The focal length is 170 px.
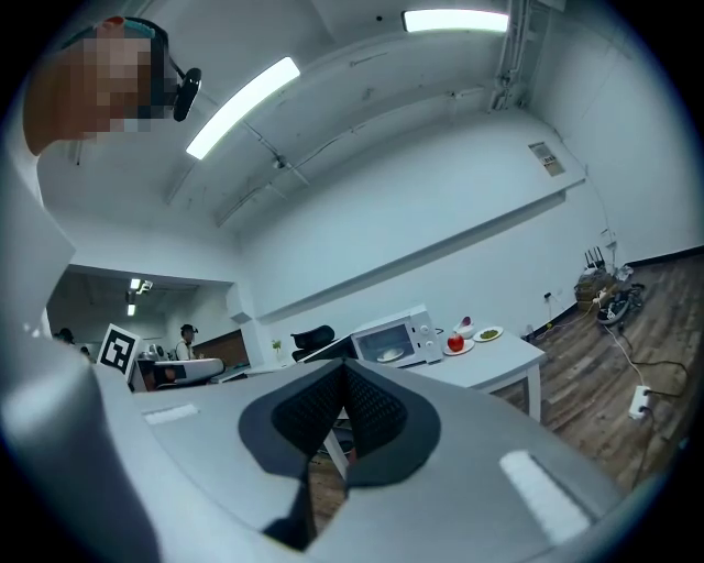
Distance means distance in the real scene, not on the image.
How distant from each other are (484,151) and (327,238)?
2286 millimetres

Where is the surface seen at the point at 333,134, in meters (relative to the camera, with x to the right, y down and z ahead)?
(-0.215, -1.845, 1.711)

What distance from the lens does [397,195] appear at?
176.7 centimetres

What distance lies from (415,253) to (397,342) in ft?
3.695

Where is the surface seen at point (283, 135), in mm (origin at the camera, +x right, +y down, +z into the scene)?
(-812, -1736, 1547)

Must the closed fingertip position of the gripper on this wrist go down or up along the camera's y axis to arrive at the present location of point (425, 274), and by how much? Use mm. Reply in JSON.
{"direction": "up", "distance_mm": 113}

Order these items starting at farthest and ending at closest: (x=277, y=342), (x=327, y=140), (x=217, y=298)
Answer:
(x=217, y=298)
(x=277, y=342)
(x=327, y=140)

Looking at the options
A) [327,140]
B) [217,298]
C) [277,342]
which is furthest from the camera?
[217,298]

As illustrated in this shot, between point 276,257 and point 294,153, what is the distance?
147.9 cm

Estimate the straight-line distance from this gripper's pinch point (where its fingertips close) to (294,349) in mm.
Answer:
2500

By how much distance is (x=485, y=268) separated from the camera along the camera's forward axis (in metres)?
1.493

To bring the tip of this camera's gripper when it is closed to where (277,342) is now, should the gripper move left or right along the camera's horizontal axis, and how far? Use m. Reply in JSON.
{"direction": "left", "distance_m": 1.031}

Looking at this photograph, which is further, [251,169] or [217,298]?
[217,298]

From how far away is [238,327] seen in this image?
2.590 m

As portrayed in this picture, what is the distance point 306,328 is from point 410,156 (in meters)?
2.646

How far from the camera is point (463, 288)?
1.571 metres

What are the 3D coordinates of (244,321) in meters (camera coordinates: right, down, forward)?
(-1.749, 0.693, 2.433)

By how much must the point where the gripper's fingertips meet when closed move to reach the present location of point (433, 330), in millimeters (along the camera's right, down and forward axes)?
(374, 171, 566)

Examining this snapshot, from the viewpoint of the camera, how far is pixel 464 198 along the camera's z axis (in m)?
1.489

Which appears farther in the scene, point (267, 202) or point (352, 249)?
point (267, 202)

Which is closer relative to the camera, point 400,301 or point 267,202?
point 400,301

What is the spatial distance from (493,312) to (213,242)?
12.709 ft

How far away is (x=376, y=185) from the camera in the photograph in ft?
6.124

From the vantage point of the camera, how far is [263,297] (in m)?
2.389

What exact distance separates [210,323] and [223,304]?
78.8 cm

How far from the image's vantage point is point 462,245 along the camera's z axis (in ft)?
5.260

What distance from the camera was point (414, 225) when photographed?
1682 millimetres
